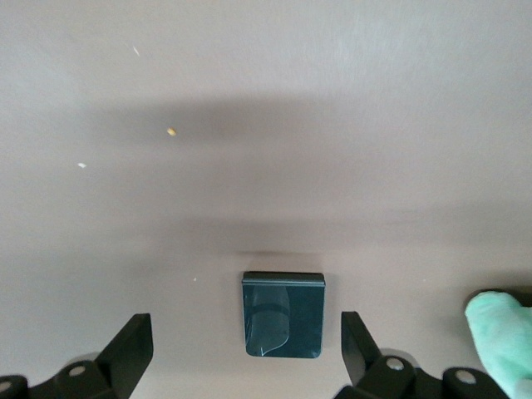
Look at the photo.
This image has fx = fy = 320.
| sideways move to the green plush toy located at (499, 322) (cm) | 18.4 right |
| up-down alignment to the green plush toy located at (499, 322), tool frame (cm) | 3.8 down |
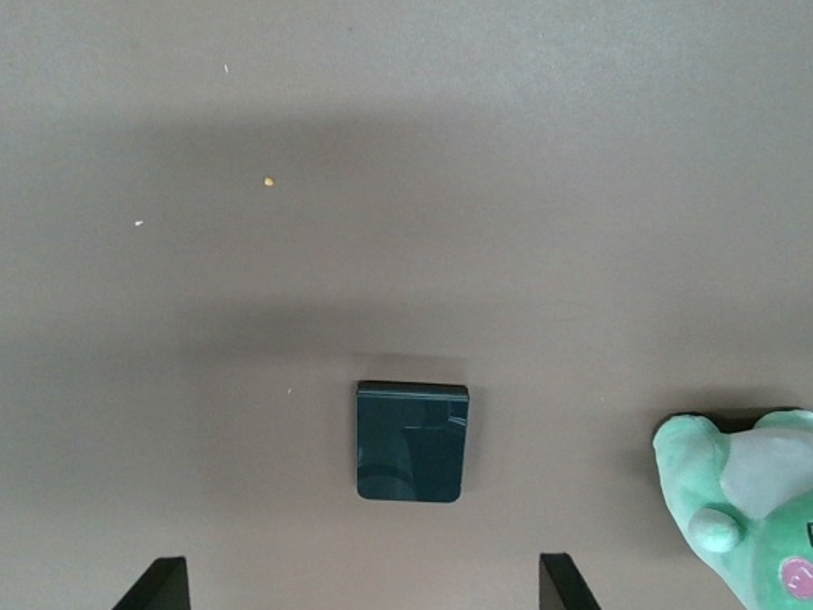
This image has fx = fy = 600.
| sideways move to the green plush toy located at (781, 504) (cm) | 19.4 right |
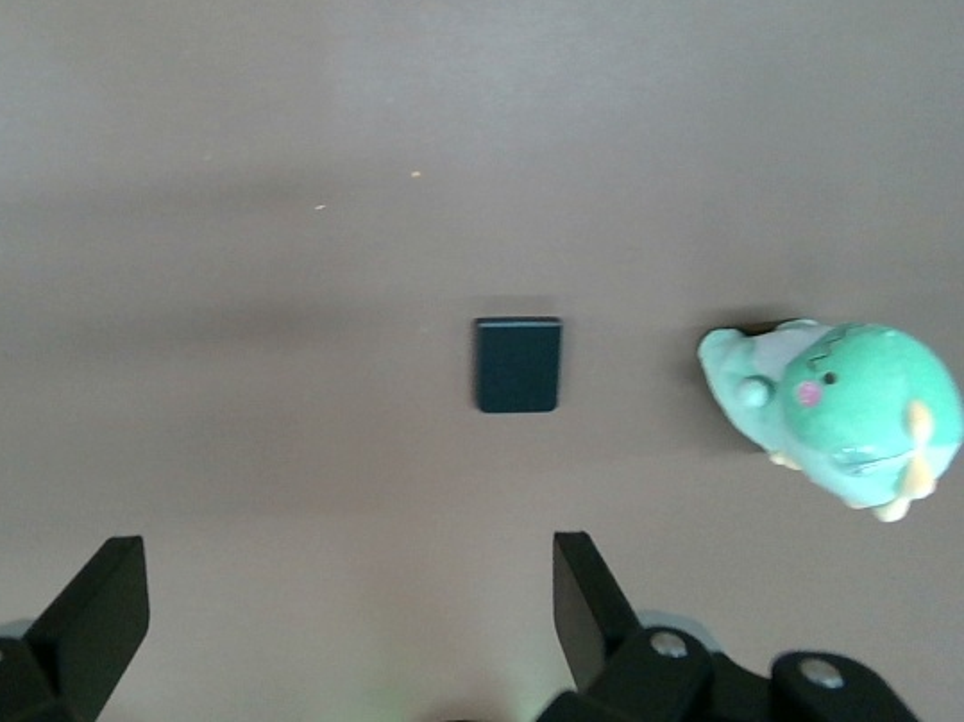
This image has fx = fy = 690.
| sideways move to the green plush toy located at (850, 404) (cm) | 31.1 right |
